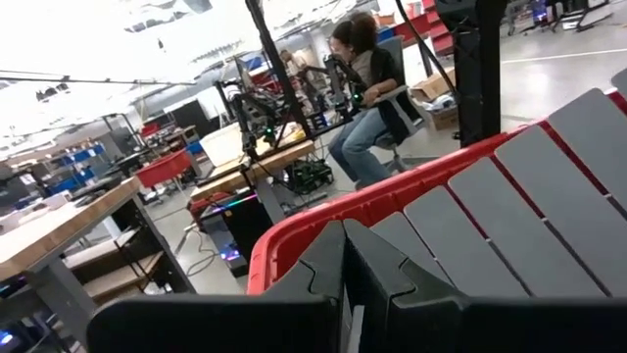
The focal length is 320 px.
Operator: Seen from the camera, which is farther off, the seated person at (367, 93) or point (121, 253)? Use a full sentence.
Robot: Of the two, the seated person at (367, 93) and point (121, 253), the farther is the seated person at (367, 93).
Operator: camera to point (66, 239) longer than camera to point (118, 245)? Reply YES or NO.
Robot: NO
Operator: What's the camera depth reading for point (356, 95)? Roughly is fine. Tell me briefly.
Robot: The picture puts point (356, 95) at a depth of 8 ft.
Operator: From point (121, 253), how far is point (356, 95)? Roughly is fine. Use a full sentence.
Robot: Measured point to point, point (121, 253) and point (356, 95) are 6 ft apart.
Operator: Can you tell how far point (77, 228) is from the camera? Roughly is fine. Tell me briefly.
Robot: The range from the camera to point (77, 228) is 4 ft.
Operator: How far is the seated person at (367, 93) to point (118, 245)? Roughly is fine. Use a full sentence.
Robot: The actual distance between the seated person at (367, 93) and point (118, 245) is close to 6 ft.
